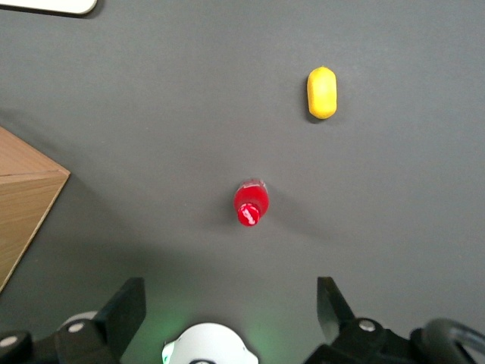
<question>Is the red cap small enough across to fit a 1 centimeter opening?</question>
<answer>no</answer>
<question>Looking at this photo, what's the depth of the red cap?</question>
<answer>roughly 35.3 centimeters</answer>
